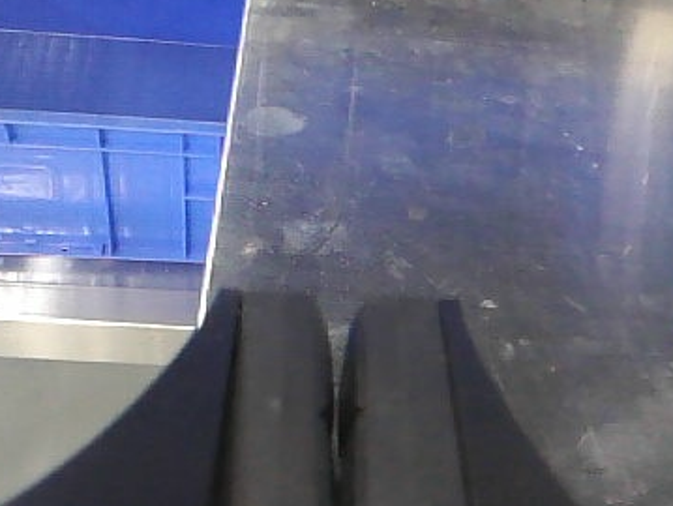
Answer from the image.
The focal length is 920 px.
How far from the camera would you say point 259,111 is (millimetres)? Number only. 371
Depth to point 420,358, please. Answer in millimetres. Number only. 104
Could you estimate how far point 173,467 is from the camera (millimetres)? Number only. 83
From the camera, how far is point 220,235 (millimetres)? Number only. 331
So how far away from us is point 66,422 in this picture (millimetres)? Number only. 1227
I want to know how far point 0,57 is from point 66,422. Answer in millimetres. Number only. 501
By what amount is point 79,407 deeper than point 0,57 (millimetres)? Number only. 280
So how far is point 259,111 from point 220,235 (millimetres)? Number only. 66
